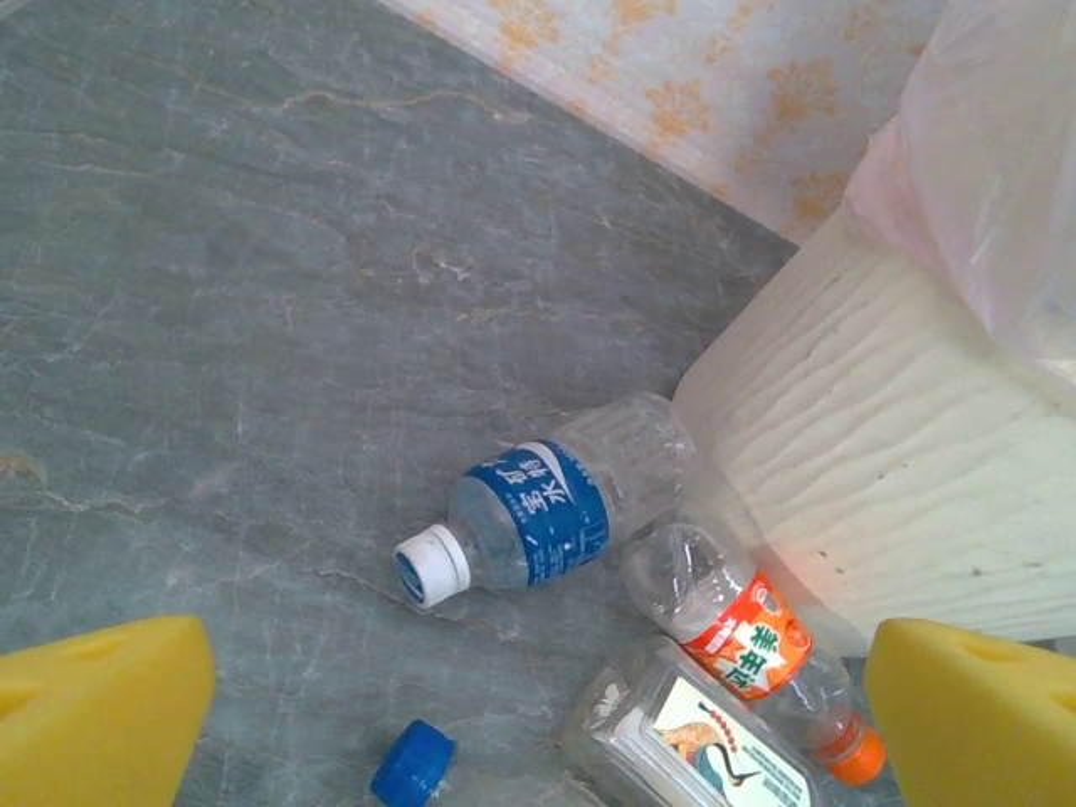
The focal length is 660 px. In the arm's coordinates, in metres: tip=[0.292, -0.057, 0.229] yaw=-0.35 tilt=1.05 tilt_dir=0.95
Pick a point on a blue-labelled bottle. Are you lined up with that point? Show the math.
Blue-labelled bottle: pixel (535, 513)
Spot straight below the gripper: (320, 747)
Gap right in the image ≈ 0.069 m
Gap up in the image ≈ 0.089 m
Image right, in the arm's axes = (cos(yaw), sin(yaw)) = (cos(-0.35), sin(-0.35)) = (0.939, -0.343)
Image up, in the arm's axes = (-sin(yaw), cos(yaw)) = (0.343, 0.939)
Move = gap right · image right + gap up · image up = 0.069 · (0.939, -0.343) + 0.089 · (0.343, 0.939) = (0.095, 0.060) m
Target = tip + move = (0.292, -0.057) + (0.095, 0.060) = (0.387, 0.003) m
Distance to move = √(0.095² + 0.060²) = 0.112 m
Lined up (within 0.02 m)? 0.112 ≥ 0.02, so no
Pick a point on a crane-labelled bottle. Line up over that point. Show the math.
Crane-labelled bottle: pixel (706, 748)
Spot straight below the gripper: (320, 747)
Gap right in the image ≈ 0.144 m
Gap up in the image ≈ -0.001 m
Image right, in the arm's axes = (cos(yaw), sin(yaw)) = (cos(-0.35), sin(-0.35)) = (0.939, -0.343)
Image up, in the arm's axes = (-sin(yaw), cos(yaw)) = (0.343, 0.939)
Move = gap right · image right + gap up · image up = 0.144 · (0.939, -0.343) + (-0.001) · (0.343, 0.939) = (0.135, -0.050) m
Target = tip + move = (0.292, -0.057) + (0.135, -0.050) = (0.427, -0.107) m
Distance to move = √(0.135² + (-0.050)²) = 0.144 m
Lined up before the move (within 0.02 m)? 0.144 ≥ 0.02, so no
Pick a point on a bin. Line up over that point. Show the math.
Bin: pixel (875, 437)
Spot straight below the gripper: (320, 747)
Gap right in the image ≈ 0.176 m
Gap up in the image ≈ 0.104 m
Image right, in the arm's axes = (cos(yaw), sin(yaw)) = (cos(-0.35), sin(-0.35)) = (0.939, -0.343)
Image up, in the arm's axes = (-sin(yaw), cos(yaw)) = (0.343, 0.939)
Move = gap right · image right + gap up · image up = 0.176 · (0.939, -0.343) + 0.104 · (0.343, 0.939) = (0.201, 0.037) m
Target = tip + move = (0.292, -0.057) + (0.201, 0.037) = (0.493, -0.020) m
Distance to move = √(0.201² + 0.037²) = 0.204 m
Lined up before the move (within 0.02 m)? 0.204 ≥ 0.02, so no
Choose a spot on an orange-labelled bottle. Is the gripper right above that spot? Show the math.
Orange-labelled bottle: pixel (743, 636)
Spot straight below the gripper: (320, 747)
Gap right in the image ≈ 0.176 m
Gap up in the image ≈ 0.046 m
Image right, in the arm's axes = (cos(yaw), sin(yaw)) = (cos(-0.35), sin(-0.35)) = (0.939, -0.343)
Image up, in the arm's axes = (-sin(yaw), cos(yaw)) = (0.343, 0.939)
Move = gap right · image right + gap up · image up = 0.176 · (0.939, -0.343) + 0.046 · (0.343, 0.939) = (0.181, -0.017) m
Target = tip + move = (0.292, -0.057) + (0.181, -0.017) = (0.473, -0.074) m
Distance to move = √(0.181² + (-0.017)²) = 0.182 m
Lined up (within 0.02 m)? 0.182 ≥ 0.02, so no
